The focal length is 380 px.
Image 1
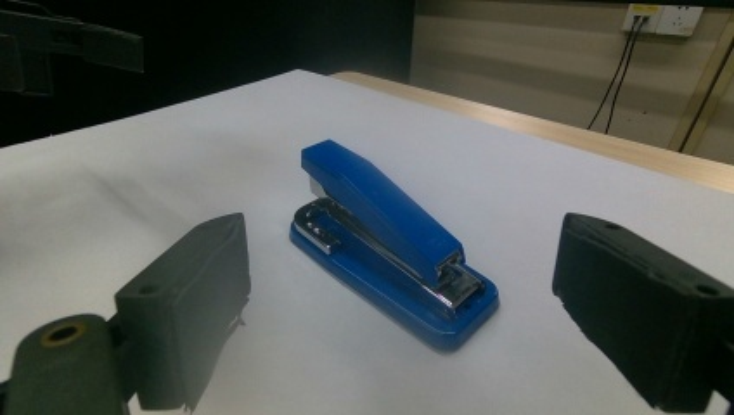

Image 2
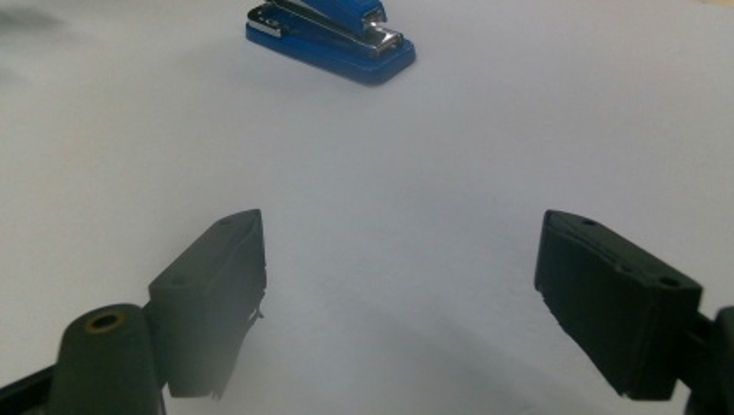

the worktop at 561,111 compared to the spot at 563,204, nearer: The spot at 563,204
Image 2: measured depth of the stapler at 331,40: 24.7 cm
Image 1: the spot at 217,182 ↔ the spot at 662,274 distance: 30.9 cm
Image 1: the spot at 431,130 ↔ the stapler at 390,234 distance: 22.1 cm
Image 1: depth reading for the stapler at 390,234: 19.2 cm
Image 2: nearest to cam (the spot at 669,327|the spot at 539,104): The spot at 669,327
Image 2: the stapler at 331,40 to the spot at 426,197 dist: 13.8 cm
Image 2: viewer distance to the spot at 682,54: 24.2 cm
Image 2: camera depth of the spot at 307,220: 17.0 cm
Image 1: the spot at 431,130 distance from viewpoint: 38.5 cm
